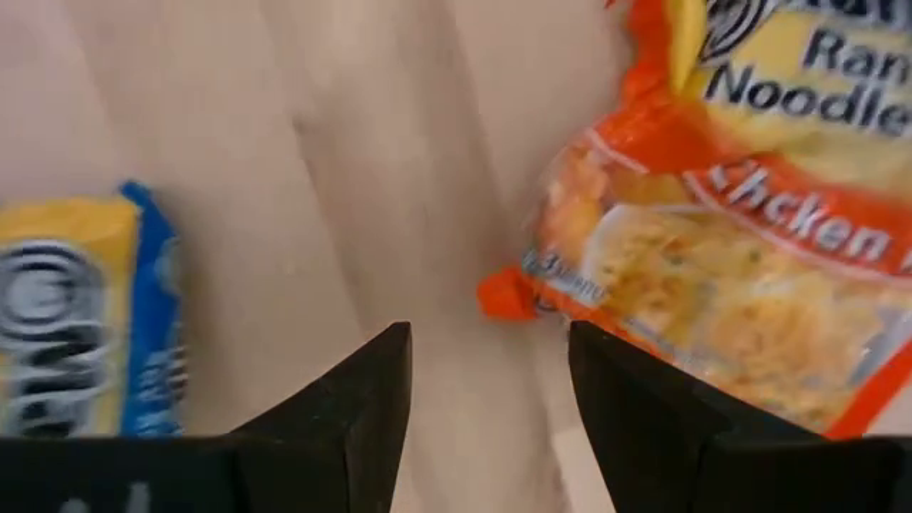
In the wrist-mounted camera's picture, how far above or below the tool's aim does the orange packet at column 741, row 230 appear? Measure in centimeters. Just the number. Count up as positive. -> 2.2
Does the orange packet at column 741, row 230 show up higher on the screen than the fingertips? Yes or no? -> yes
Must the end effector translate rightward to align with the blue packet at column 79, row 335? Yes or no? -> no
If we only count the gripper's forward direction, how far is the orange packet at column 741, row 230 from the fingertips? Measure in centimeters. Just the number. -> 1.4
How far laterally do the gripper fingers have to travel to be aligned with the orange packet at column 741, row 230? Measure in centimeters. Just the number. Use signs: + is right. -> 6.2
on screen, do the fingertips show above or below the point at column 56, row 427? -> above
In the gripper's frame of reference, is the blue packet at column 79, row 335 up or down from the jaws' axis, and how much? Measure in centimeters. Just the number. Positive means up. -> 0.5
